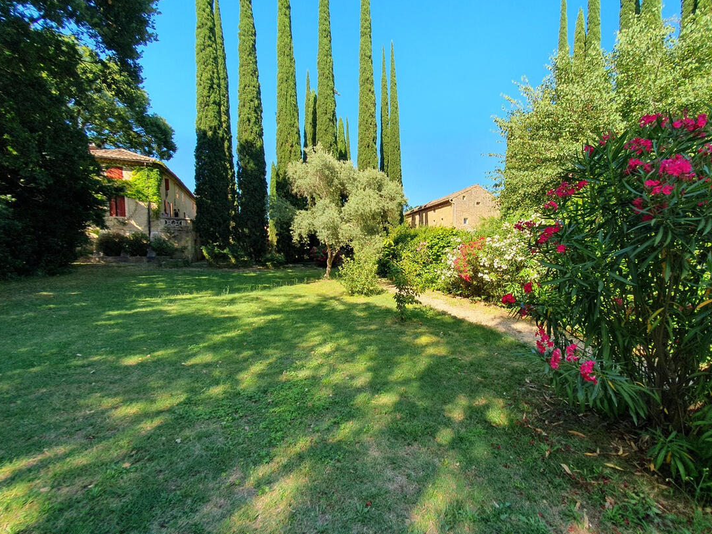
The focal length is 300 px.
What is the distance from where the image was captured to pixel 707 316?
171 cm

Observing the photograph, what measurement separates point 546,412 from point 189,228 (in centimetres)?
2010

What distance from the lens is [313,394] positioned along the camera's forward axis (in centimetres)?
326

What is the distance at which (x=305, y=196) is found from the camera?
15106 mm

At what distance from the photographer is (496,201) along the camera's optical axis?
47.2 feet

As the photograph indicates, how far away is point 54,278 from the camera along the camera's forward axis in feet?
36.8

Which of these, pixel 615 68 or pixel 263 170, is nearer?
pixel 615 68

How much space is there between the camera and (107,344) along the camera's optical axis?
475cm

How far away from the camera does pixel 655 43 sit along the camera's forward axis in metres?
8.75

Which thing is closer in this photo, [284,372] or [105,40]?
[284,372]

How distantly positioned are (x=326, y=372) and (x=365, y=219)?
32.0 ft

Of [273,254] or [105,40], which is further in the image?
[273,254]

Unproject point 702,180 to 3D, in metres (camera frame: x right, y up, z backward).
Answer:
(1.95, 0.49, -1.60)

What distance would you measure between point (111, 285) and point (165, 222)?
10.1 metres

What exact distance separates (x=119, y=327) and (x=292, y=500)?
17.7 ft

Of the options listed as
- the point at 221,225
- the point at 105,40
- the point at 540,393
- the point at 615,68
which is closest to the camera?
the point at 540,393

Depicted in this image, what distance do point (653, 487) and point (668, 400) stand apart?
2.20ft

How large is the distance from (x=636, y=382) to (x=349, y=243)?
35.7 feet

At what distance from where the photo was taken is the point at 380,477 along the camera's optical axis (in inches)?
82.0

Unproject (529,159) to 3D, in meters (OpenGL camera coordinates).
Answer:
(6.58, 4.07, -11.02)

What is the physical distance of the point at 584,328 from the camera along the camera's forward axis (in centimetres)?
225

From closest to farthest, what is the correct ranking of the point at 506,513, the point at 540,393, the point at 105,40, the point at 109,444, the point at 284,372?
the point at 506,513 → the point at 109,444 → the point at 540,393 → the point at 284,372 → the point at 105,40

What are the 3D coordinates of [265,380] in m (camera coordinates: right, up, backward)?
(-1.04, -1.31, -3.59)
